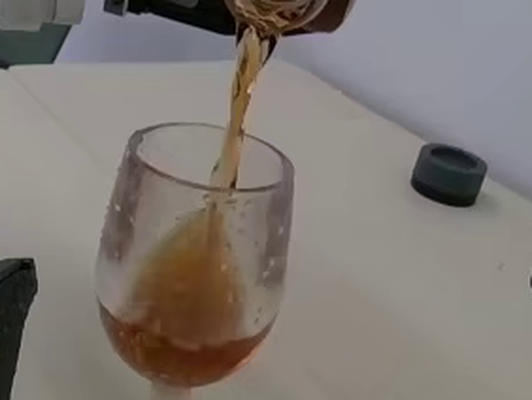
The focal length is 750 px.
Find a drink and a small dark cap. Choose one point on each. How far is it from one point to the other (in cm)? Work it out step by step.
Drink: pixel (238, 110), depth ≈ 27.9 cm
Small dark cap: pixel (449, 168), depth ≈ 66.8 cm
Difference across the image ≈ 20.7 cm
Depth difference = 66.8 − 27.9 = 38.9 cm
Total distance = √(difference across the image² + depth difference²) = √(20.7² + 38.9²) = 44.1 cm
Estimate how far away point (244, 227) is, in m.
0.25
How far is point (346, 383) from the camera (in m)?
0.43
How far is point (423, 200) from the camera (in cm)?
67.8
